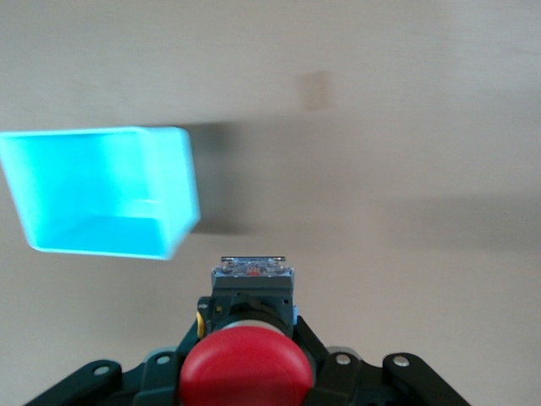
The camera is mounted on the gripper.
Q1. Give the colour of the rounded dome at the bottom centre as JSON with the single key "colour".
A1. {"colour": "red"}

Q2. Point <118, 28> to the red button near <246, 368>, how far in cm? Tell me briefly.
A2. ~31.6 centimeters

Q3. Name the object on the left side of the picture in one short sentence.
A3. It is an open, box-shaped plastic bin.

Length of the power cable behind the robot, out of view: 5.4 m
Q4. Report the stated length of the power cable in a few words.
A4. 5.4 m

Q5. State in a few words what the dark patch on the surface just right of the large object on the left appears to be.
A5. a shadow

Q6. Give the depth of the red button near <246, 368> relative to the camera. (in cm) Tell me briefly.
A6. Maybe 9.0 centimeters.

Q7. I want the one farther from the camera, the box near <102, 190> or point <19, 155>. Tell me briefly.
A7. That would be the box near <102, 190>.

